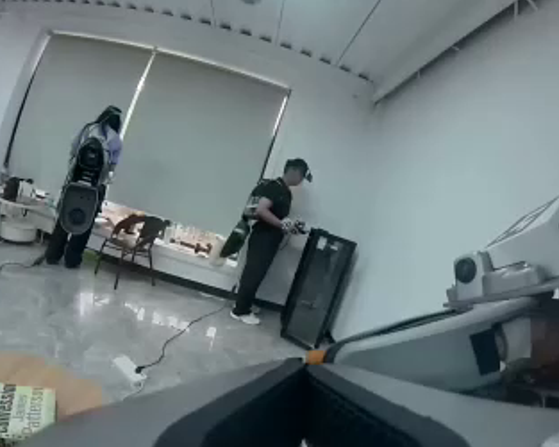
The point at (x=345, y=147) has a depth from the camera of 122 inches.
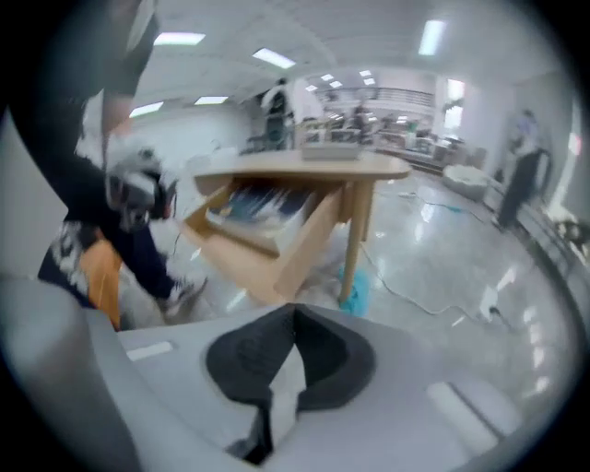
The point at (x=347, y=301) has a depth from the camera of 18 inches.
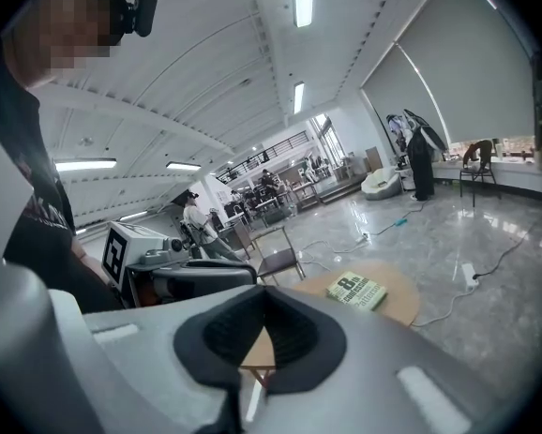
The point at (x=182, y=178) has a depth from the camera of 165 inches.
